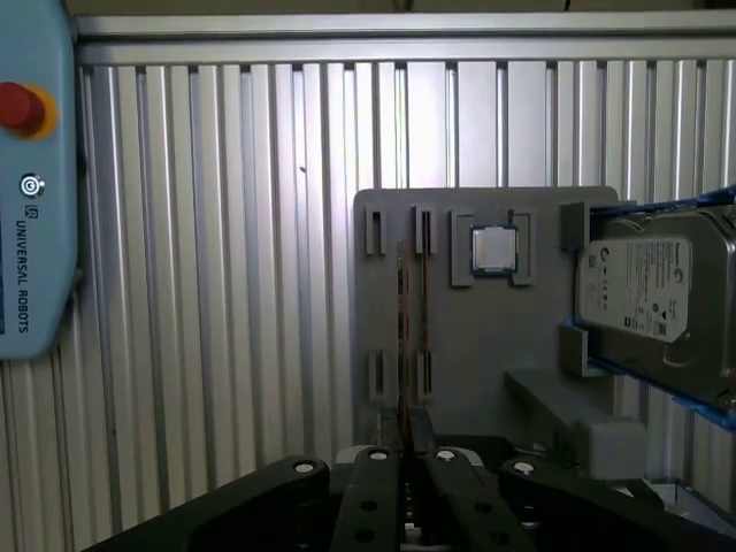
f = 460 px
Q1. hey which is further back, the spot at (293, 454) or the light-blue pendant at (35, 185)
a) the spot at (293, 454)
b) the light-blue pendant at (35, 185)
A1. a

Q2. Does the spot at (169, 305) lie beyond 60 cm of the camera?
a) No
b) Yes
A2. a

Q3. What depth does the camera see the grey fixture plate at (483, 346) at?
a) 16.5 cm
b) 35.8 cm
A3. b

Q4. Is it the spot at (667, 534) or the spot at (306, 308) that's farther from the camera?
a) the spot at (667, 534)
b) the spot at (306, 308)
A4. b

